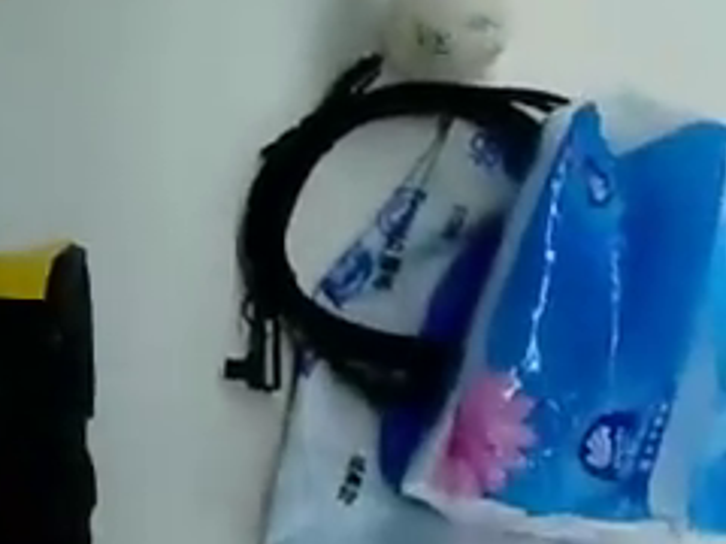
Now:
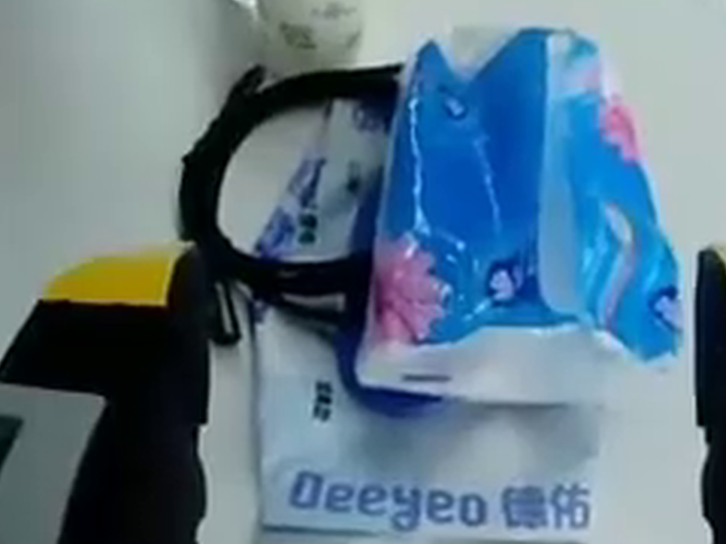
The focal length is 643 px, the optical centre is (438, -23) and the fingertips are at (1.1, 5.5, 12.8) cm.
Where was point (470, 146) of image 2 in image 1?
[604, 249]
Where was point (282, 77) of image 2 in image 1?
[400, 79]
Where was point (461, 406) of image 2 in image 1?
[500, 530]
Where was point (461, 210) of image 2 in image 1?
[579, 343]
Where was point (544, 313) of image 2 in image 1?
[640, 511]
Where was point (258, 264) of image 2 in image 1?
[320, 313]
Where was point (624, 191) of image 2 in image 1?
out of view
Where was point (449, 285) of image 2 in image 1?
[539, 437]
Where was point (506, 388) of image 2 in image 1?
[556, 532]
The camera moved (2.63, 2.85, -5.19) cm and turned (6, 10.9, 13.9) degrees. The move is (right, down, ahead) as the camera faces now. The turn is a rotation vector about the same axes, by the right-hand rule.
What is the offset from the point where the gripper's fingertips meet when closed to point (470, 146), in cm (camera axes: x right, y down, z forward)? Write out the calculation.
Match in image 1: (604, 249)
Lens distortion: too large to triangulate
Depth by eye ≈ 21.4 cm
Right of the camera ≈ 1.1 cm
Down from the camera ≈ 5.8 cm
Offset = (right, down, depth) − fingertips = (1.1, 5.8, 21.4) − (1.1, 5.5, 12.8) = (0.0, 0.3, 8.6) cm
Between the fingers? no
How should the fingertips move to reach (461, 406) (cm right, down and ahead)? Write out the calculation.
Match in image 1: (500, 530)
Lens distortion: too large to triangulate
Depth by eye ≈ 17.6 cm
Right of the camera ≈ 0.8 cm
Down from the camera ≈ 14.1 cm
Offset = (right, down, depth) − fingertips = (0.8, 14.1, 17.6) − (1.1, 5.5, 12.8) = (-0.3, 8.6, 4.8) cm
Between the fingers? no
